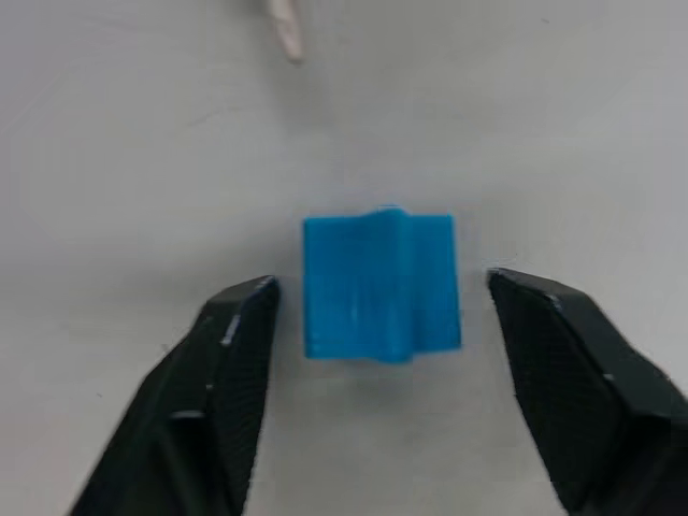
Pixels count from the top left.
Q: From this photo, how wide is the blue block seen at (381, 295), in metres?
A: 0.033 m
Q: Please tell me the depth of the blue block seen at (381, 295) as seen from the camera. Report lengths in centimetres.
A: 8.6 cm
